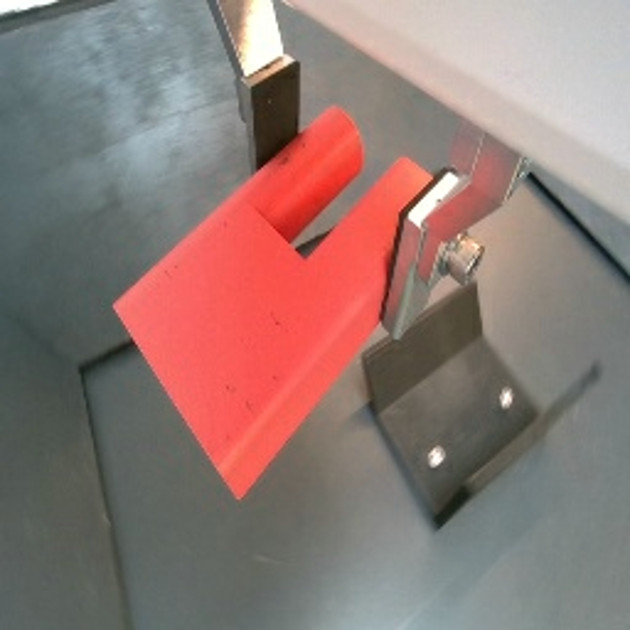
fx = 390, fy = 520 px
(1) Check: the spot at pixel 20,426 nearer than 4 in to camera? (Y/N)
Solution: N
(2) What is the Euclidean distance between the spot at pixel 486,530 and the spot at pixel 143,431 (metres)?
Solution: about 0.27 m
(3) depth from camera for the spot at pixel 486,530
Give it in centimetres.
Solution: about 28 cm
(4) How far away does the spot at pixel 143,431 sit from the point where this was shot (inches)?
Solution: about 12 in
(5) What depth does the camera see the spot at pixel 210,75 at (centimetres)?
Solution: about 34 cm
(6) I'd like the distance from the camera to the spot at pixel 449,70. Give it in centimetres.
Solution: about 6 cm
